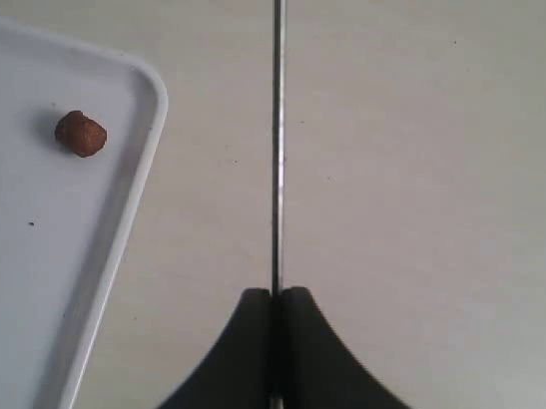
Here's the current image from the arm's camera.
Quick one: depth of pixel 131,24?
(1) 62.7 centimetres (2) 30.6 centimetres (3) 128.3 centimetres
(2)
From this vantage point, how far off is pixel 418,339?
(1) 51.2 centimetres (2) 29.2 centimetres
(2)
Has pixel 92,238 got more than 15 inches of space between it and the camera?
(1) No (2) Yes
(1)
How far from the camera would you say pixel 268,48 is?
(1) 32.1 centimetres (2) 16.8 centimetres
(1)
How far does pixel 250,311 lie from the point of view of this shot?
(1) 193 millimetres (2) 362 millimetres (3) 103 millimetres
(3)
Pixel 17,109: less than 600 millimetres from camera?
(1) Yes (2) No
(1)
